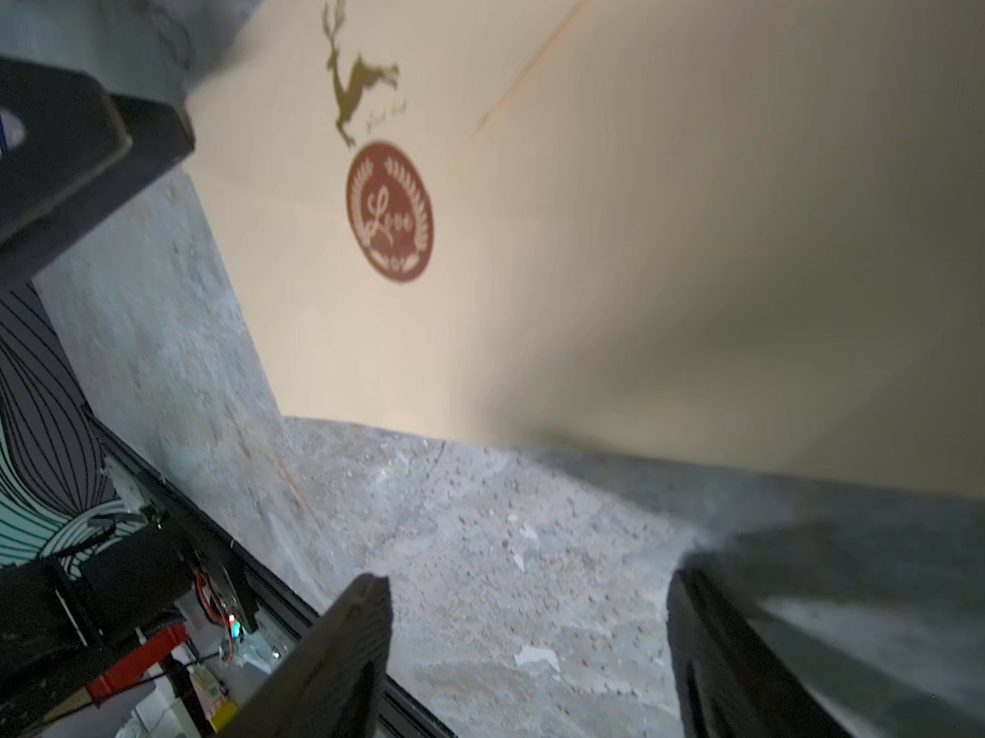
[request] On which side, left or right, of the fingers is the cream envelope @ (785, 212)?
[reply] Right
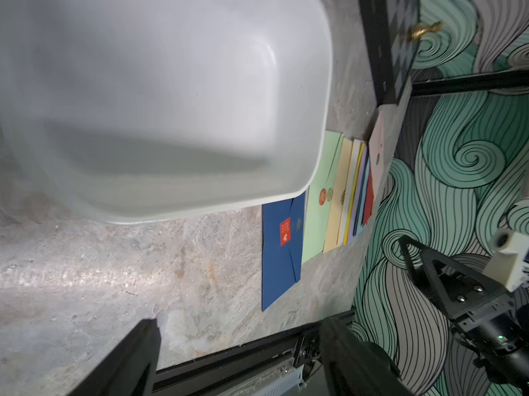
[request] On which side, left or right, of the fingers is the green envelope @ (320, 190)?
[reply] Right
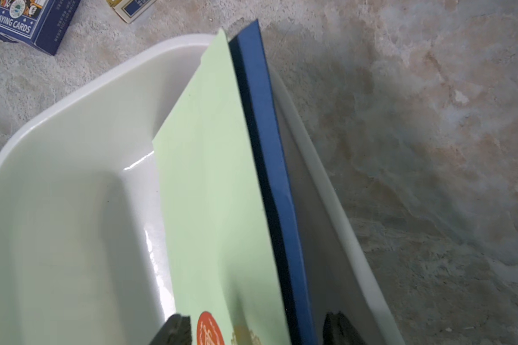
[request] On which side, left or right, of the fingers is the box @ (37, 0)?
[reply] Left
